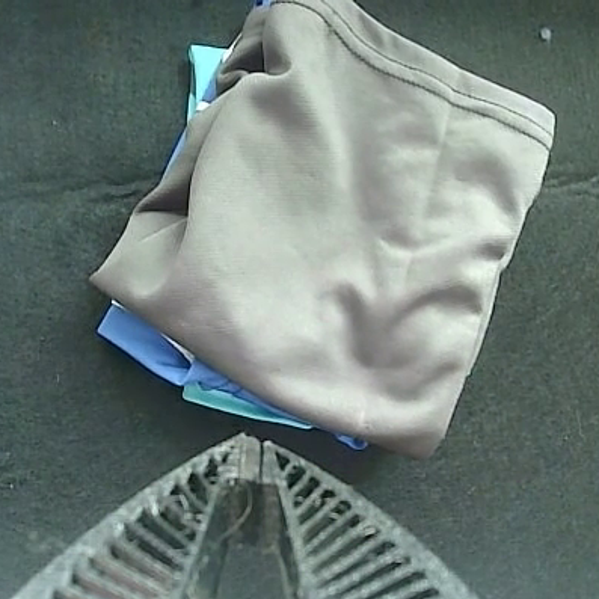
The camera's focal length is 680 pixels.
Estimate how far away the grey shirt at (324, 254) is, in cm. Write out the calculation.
Actual span ≈ 17.1 cm
Edge pixels: (249, 390), (435, 55)
Apparent span = √((435 - 249)² + (390 - 55)²) = 383 px
Depth = focal length × actual span / apparent span = 680 × 17.1 / 383 = 30.4 cm
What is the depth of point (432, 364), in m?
0.295
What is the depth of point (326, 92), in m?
0.299
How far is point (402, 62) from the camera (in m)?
0.304
